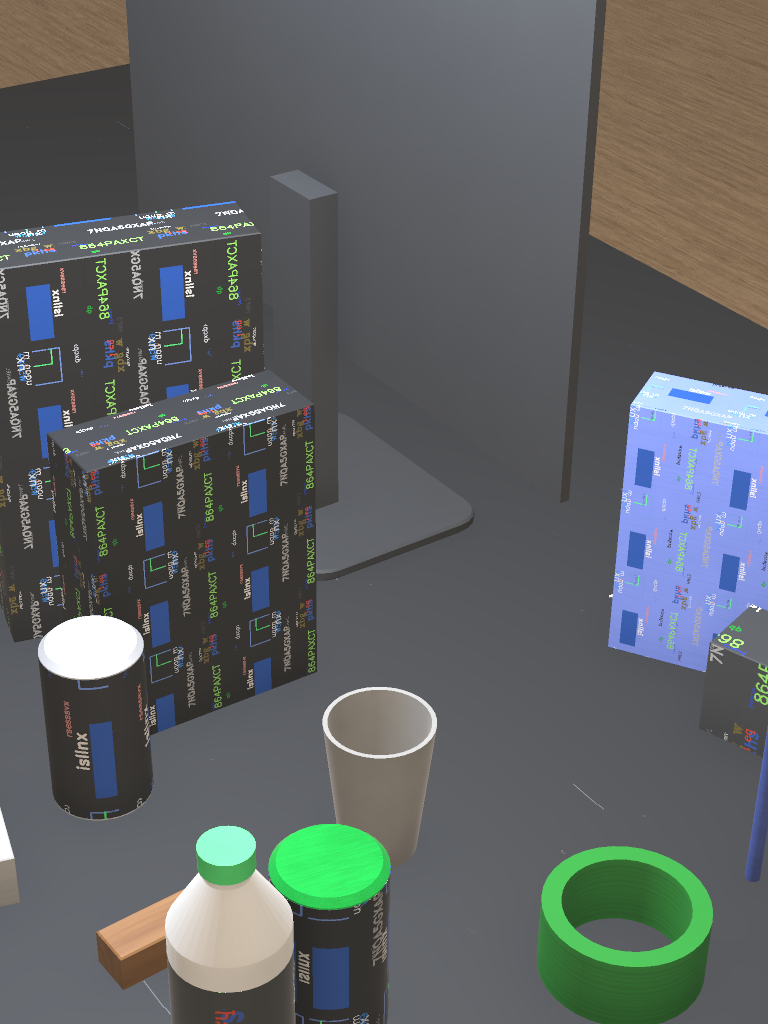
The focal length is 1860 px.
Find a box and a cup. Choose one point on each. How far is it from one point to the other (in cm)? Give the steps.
Box: at (196, 538), depth: about 122.6 cm
Cup: at (380, 780), depth: about 112.4 cm
Difference across the image: about 18.9 cm
Depth difference = 122.6 - 112.4 = 10.2 cm
Total distance = sqrt(difference across the image^2 + depth difference^2) = sqrt(18.9^2 + 10.2^2) = 21.5 cm
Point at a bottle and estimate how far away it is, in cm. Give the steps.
Location: (230, 939)
Edges: (165, 925), (292, 925)
Apparent size = 292 - 165 = 127 px
True size: about 6.5 cm
Distance = focal length * true size / apparent size = 1860 * 6.5 / 127 = 95.2 cm
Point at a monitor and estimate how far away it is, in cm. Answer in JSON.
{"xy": [394, 219], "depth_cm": 133.7}
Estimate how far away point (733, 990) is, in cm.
109.0
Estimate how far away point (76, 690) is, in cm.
114.9
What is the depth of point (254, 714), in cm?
130.6
